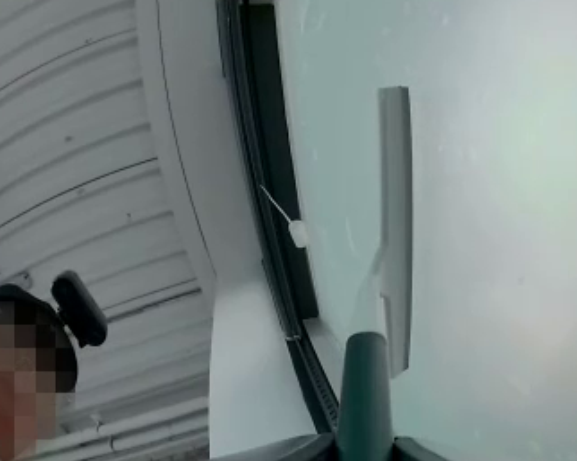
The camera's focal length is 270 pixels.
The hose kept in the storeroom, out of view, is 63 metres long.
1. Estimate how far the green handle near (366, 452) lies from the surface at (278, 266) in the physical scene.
about 0.562 m
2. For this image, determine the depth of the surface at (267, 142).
about 0.601 m
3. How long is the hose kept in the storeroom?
The hose in the storeroom is 63 metres long.
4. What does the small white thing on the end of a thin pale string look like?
It looks like a small white tag.
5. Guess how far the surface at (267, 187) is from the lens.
about 0.592 m
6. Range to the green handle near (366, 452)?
about 0.073 m
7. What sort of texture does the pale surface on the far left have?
It has a ribbed look, with raised parallel lines running across it.
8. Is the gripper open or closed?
It looks closed around the dark green handle at the bottom of the photo.
